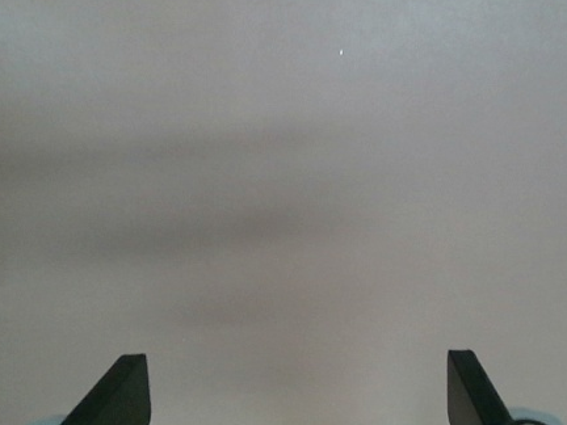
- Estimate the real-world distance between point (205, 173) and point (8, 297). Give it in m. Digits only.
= 0.31
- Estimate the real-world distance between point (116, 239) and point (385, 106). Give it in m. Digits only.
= 0.37
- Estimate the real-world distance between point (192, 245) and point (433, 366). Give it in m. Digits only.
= 0.35
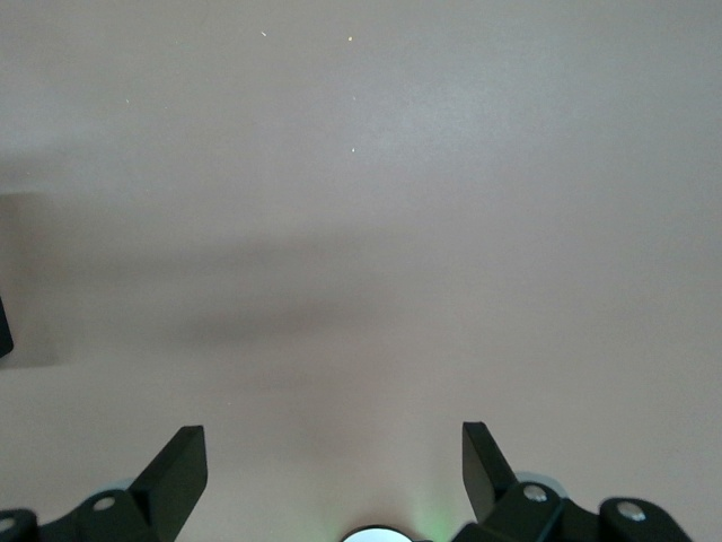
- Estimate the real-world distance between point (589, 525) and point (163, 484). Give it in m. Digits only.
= 0.11
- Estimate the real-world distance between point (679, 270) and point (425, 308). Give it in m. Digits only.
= 0.36
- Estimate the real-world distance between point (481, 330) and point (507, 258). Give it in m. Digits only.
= 0.11
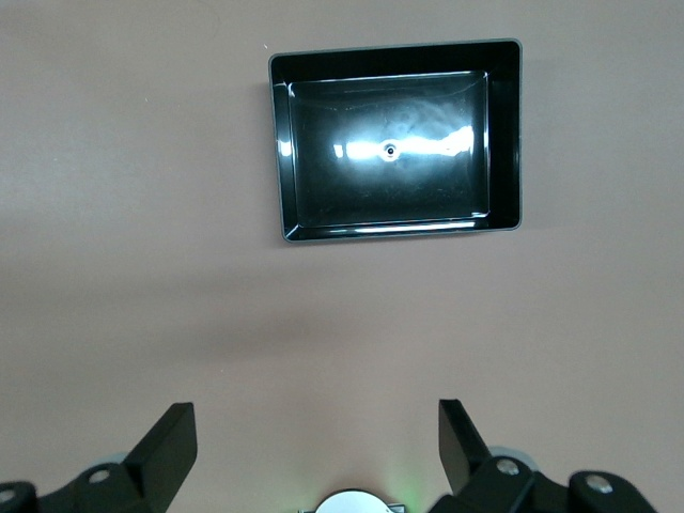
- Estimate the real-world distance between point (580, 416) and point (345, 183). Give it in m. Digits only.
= 0.56
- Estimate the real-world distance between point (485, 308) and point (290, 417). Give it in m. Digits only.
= 0.38
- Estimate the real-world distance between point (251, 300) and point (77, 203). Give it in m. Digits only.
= 0.32
